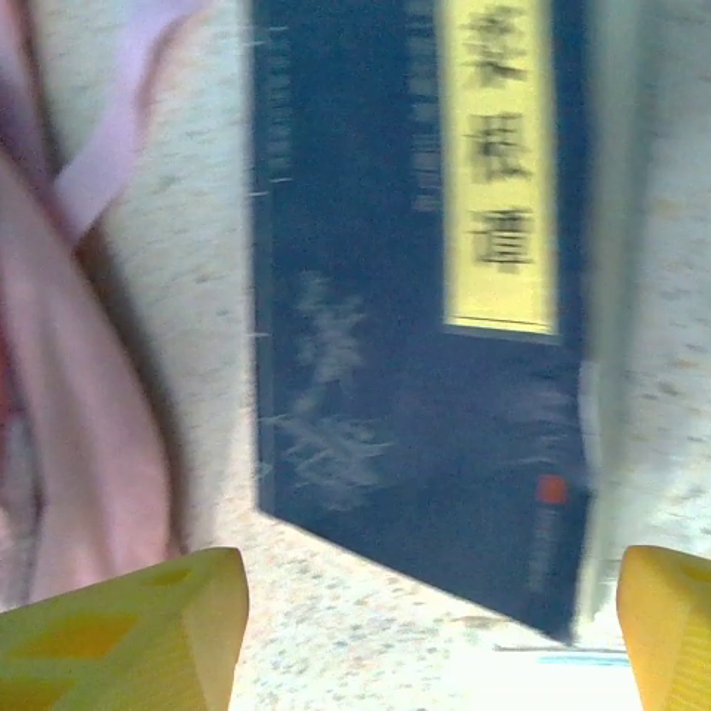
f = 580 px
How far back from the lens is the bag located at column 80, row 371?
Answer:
9.0 inches or so.
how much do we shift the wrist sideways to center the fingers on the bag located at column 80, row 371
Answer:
That's 5.4 inches to the left.
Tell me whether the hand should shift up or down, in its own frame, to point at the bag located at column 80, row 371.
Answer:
Move the gripper down.
